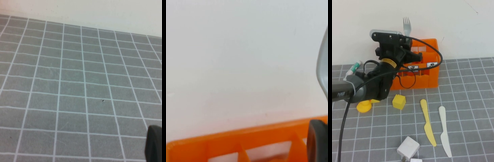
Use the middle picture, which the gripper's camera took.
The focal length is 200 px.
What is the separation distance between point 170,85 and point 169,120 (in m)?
0.044

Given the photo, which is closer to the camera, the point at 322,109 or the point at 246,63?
the point at 246,63

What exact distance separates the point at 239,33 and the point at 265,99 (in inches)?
3.66

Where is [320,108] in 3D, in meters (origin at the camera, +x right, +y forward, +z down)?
(0.111, 0.303, 0.042)

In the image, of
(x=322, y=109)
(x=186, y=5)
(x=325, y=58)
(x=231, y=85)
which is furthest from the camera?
(x=322, y=109)

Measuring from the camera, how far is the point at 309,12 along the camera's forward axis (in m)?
0.225

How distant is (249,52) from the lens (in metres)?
0.223

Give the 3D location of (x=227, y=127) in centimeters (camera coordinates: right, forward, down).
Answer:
(-2.5, 25.7, 5.8)

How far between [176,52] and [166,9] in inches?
1.55

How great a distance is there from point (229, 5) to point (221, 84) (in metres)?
0.084

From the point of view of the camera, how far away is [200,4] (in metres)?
0.186

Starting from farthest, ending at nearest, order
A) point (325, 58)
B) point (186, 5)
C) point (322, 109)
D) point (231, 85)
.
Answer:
point (322, 109), point (231, 85), point (186, 5), point (325, 58)

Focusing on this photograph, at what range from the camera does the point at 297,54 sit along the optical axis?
0.806 feet

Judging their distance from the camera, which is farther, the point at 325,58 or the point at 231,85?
the point at 231,85

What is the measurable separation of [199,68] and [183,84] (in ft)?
0.080

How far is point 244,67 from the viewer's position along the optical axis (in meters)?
0.229

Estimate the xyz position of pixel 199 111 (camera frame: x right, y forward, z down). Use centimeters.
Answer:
(-5.4, 23.5, 3.5)

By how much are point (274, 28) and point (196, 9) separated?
83 mm

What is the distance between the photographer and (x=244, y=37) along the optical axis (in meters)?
0.213

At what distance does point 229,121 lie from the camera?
0.254m

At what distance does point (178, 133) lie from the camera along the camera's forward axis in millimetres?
238

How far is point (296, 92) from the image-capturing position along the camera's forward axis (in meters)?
0.273

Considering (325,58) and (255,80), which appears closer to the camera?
(325,58)
